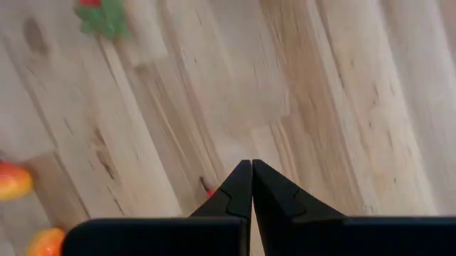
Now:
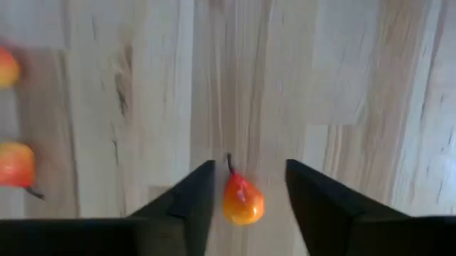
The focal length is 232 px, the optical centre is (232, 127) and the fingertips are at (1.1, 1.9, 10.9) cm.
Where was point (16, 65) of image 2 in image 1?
[29, 174]
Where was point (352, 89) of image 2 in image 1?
[274, 88]
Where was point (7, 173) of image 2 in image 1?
[49, 253]
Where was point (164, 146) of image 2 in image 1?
[152, 190]
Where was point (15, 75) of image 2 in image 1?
[31, 182]
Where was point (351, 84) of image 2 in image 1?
[271, 84]
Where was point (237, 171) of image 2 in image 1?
[213, 188]
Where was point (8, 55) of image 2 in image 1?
[22, 171]
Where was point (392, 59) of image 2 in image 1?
[295, 50]
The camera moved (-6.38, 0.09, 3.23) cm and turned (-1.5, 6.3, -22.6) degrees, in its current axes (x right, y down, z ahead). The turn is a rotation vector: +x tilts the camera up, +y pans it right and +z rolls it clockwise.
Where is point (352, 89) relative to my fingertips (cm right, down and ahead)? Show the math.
Match in image 1: (274, 88)
Lens distortion: small
Without the rotation = (274, 88) rotated by (1.5, -6.3, 22.6) degrees = (262, 97)
Shift in x = 262 - 352 = -90 px
Pixels from centre = 262 - 232 = 30 px
Depth = (focal length * move right - pixels from centre * move ahead) / shift = (232 * (-6.38) - 30 * 3.23) / (-90) = (-1480.16 - 96.9) / (-90) = -1577.06 / (-90) = 17.5 cm
Right of the camera = (x - centre x) * depth / focal length = (352 - 232) * 17.5 / 232 = 9.1 cm
Down from the camera = (y - centre y) * depth / focal length = (89 - 127) * 17.5 / 232 = -2.9 cm
Offset = (right, down, depth) - fingertips = (9.1, -2.9, 17.5) - (1.1, 1.9, 10.9) = (8.0, -4.8, 6.6) cm
Between the fingers? no
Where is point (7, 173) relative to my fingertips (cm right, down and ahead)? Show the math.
Match in image 1: (49, 253)
Lens distortion: small
Without the rotation = (49, 253) rotated by (1.5, -6.3, 22.6) degrees = (-32, 166)
Shift in x = -32 - 7 = -39 px
Pixels from centre = -32 - 232 = -264 px
Depth = (focal length * move right - pixels from centre * move ahead) / shift = (232 * (-6.38) - (-264) * 3.23) / (-39) = (-1480.16 - (-852.72)) / (-39) = -627.44 / (-39) = 16.1 cm
Right of the camera: about -15.8 cm
Down from the camera: about 3.2 cm
Offset = (right, down, depth) - fingertips = (-15.8, 3.2, 16.1) - (1.1, 1.9, 10.9) = (-16.9, 1.3, 5.2) cm
Between the fingers? no
